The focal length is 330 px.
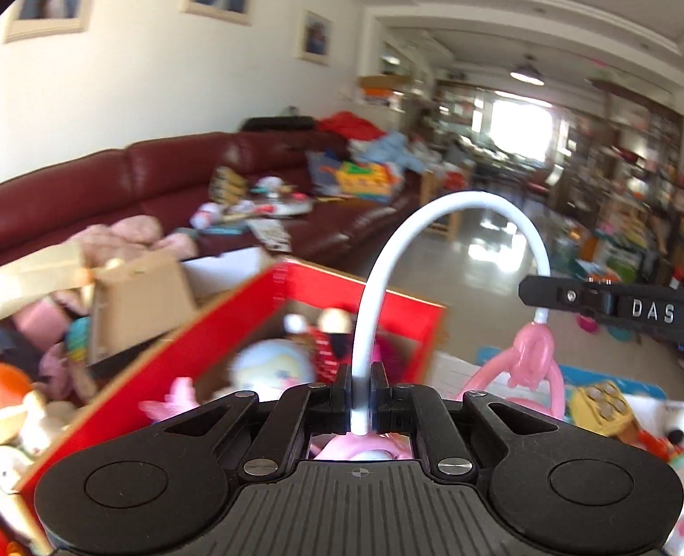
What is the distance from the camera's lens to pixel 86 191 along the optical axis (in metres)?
0.991

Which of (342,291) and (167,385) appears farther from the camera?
(342,291)

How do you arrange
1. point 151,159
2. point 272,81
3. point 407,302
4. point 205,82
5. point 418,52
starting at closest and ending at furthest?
point 407,302, point 151,159, point 205,82, point 272,81, point 418,52

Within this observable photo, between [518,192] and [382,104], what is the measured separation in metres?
2.712

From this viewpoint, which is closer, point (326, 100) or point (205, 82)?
point (205, 82)

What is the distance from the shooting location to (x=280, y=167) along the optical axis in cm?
199.9

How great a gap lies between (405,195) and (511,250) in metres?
1.282

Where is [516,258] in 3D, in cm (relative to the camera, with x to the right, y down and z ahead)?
(159.4, -19.4, 274.2)

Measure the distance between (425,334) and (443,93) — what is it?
18.429ft

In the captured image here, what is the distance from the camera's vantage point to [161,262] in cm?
73.6

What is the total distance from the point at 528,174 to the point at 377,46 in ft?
9.578

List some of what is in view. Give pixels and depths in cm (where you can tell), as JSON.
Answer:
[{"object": "dangling pink toy", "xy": [532, 353], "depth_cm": 18.5}, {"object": "white tube", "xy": [437, 212]}, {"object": "open red box", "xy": [238, 326], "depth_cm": 42.9}, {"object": "brown carton", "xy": [136, 296], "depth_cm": 63.5}, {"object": "dark red sofa", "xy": [167, 176], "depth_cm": 134.3}]

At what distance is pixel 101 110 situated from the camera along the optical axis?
1.068 meters

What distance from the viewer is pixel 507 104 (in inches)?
170.51

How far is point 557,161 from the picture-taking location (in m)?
4.196

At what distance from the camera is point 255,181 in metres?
1.797

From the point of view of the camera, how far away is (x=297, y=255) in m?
1.311

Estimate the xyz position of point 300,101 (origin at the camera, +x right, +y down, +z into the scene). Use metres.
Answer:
(-0.341, -1.390, 2.340)
